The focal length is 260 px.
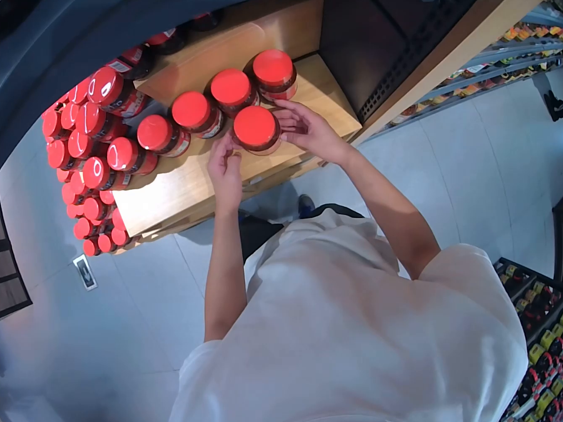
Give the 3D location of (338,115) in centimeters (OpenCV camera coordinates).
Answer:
(12.7, -20.2, 51.9)

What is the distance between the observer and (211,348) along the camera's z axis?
1.183 ft

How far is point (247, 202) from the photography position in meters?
1.53

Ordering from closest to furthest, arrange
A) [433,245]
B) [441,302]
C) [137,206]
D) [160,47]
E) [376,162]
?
[441,302] < [160,47] < [433,245] < [137,206] < [376,162]

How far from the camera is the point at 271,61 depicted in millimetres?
416

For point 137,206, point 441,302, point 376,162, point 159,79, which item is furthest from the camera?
point 376,162

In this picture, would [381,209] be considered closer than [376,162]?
Yes

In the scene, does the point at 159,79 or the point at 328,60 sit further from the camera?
the point at 328,60

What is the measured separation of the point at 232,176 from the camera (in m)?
0.47

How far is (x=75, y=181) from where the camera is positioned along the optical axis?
579 millimetres

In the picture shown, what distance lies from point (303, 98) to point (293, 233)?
29.7cm

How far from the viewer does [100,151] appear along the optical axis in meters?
0.45

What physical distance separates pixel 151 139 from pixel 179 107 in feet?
0.28

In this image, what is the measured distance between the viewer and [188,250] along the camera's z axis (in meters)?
1.62

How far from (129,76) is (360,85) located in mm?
410

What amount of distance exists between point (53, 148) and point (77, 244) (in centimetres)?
168.5

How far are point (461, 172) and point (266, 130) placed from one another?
1.71 meters

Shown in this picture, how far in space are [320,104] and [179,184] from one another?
0.36m

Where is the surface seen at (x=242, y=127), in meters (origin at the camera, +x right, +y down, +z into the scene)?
(-0.063, -0.144, 0.423)

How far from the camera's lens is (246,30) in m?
0.35

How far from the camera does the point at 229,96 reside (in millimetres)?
429

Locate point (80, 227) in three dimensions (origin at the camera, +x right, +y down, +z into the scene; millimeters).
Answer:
(-770, 60, 774)
